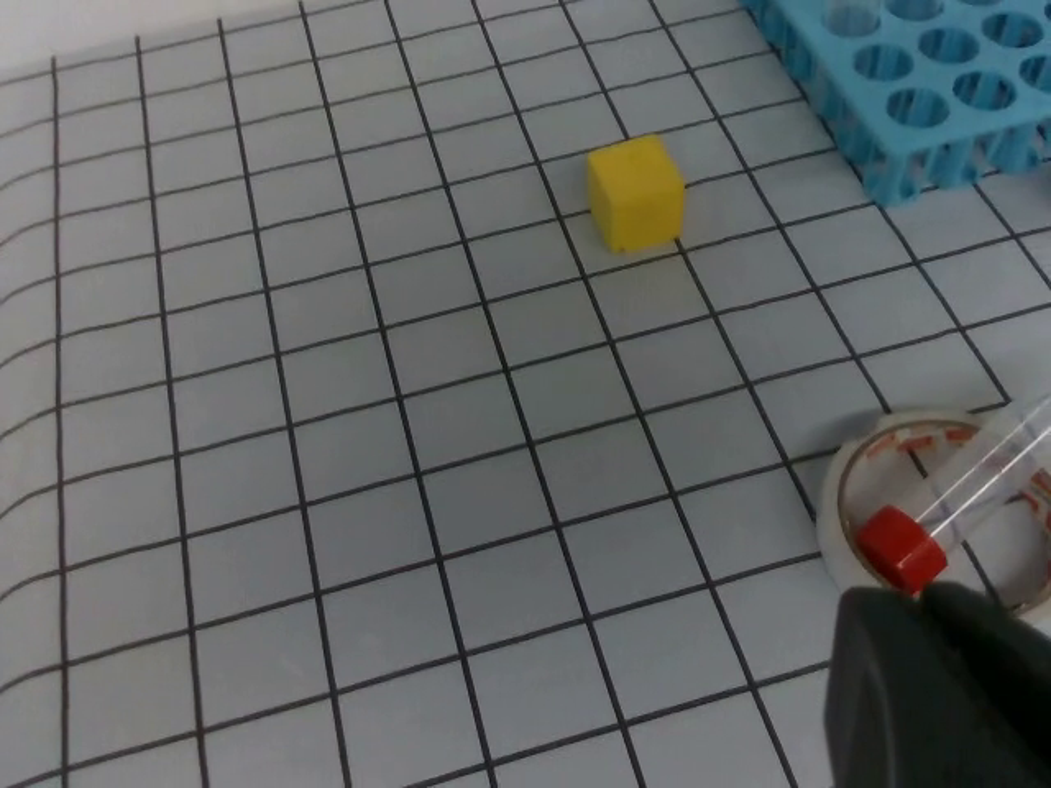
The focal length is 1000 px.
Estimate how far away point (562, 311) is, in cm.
46.7
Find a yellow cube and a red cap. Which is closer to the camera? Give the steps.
Yellow cube: pixel (636, 189), depth ≈ 45.7 cm
Red cap: pixel (895, 542), depth ≈ 36.8 cm
Comparison: 36.8 < 45.7
Closer to the camera: red cap
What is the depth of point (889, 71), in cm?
48.7
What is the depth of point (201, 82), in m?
0.579
